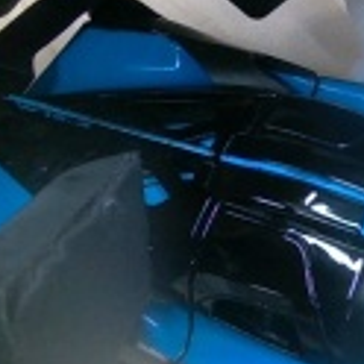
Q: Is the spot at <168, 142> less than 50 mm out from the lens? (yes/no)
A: No.
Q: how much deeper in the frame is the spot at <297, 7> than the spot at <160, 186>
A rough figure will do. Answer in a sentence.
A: Along the optical axis, the spot at <297, 7> is offset behind the spot at <160, 186> by 60 mm.
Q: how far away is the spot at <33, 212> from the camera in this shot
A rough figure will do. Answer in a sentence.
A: The distance between the lens and the spot at <33, 212> is 77 mm.
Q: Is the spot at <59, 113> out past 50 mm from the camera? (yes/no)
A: Yes.
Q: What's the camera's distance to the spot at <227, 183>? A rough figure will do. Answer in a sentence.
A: Seen from the camera, the spot at <227, 183> lies at a depth of 103 mm.
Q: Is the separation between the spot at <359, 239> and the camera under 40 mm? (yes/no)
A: No.
